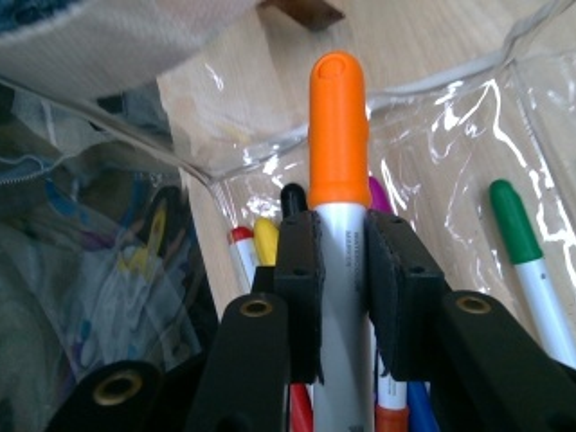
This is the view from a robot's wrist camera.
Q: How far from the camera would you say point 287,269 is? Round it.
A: 8 cm.
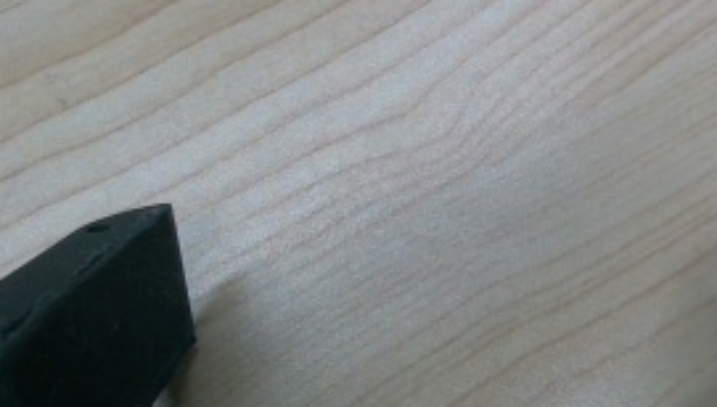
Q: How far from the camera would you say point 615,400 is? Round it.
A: 9 cm.
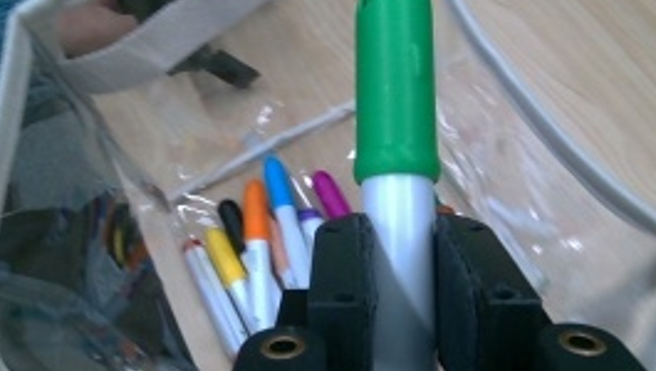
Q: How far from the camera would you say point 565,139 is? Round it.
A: 17 cm.
